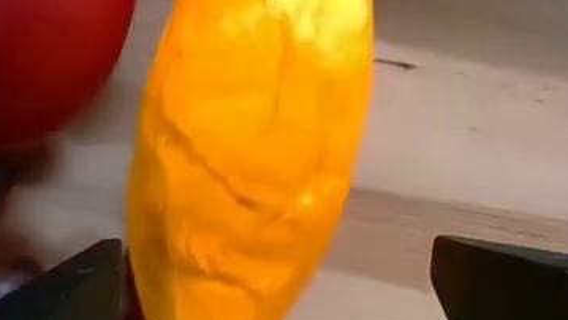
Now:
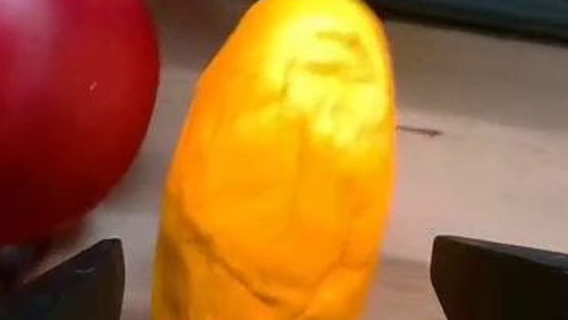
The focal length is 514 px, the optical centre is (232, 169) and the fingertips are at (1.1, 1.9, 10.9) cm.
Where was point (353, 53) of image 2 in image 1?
out of view
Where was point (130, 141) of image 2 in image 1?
[106, 54]
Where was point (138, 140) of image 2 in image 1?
[114, 53]
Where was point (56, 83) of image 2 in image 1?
out of view
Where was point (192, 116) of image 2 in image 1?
[172, 20]
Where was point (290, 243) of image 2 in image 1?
[271, 144]
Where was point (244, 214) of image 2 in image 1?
[226, 113]
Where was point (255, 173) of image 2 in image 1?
[237, 71]
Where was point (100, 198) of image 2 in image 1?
[75, 114]
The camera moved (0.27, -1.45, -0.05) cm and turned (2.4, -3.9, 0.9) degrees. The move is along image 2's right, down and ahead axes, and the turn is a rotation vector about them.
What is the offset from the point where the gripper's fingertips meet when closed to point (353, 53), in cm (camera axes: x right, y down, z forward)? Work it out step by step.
Match in image 1: out of view, so can't triangulate
Estimated depth ≈ 10.4 cm
Right of the camera = (x - centre x) × depth / focal length = (353 - 232) × 10.4 / 514 = 2.4 cm
Down from the camera = (y - centre y) × depth / focal length = (53 - 169) × 10.4 / 514 = -2.3 cm
From the fingertips = (right, down, depth) - fingertips = (2.4, -2.3, 10.4) - (1.1, 1.9, 10.9) = (1.3, -4.2, -0.5) cm
Would the fingertips close on that exact spot? no
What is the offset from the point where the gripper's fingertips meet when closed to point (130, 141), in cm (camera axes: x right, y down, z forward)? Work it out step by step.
Match in image 1: (106, 54)
Lens distortion: small
Corrected for the turn = (106, 54) rotated by (-2.4, 3.9, -0.9) degrees = (142, 80)
Parallax in y = 80 - 141 = -61 px
Pixels from centre = 80 - 169 = -89 px
Depth = (focal length × move down - pixels from centre × move ahead) / parallax = (514 × (-1.45) - (-89) × (-0.05)) / (-61) = (-745.3 - 4.45) / (-61) = -749.75 / (-61) = 12.3 cm
Right of the camera = (x - centre x) × depth / focal length = (130 - 232) × 12.3 / 514 = -2.4 cm
Down from the camera = (y - centre y) × depth / focal length = (141 - 169) × 12.3 / 514 = -0.7 cm
From the fingertips = (right, down, depth) - fingertips = (-2.4, -0.7, 12.3) - (1.1, 1.9, 10.9) = (-3.5, -2.6, 1.4) cm
Would the fingertips close on that exact spot? no
